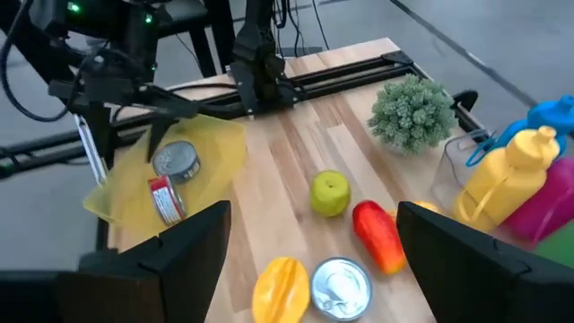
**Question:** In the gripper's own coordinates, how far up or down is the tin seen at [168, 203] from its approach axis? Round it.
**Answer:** In the gripper's frame, the vertical correction needed to align with the tin seen at [168, 203] is 0.17 m down.

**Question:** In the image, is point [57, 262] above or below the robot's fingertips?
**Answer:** In the image, point [57, 262] is below the robot's fingertips.

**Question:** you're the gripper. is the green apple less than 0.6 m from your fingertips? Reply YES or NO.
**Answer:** YES

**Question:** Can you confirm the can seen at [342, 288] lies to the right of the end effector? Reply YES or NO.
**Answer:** YES

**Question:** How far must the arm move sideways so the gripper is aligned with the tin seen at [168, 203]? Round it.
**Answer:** Just about 0.20 m to the left.

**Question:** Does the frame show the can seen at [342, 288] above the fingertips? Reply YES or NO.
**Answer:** NO.

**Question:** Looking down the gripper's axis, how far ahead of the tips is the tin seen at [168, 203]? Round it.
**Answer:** Close to 0.33 m.

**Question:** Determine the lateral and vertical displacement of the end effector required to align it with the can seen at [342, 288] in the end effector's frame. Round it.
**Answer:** You'd move 0.07 m to the right and 0.25 m down.

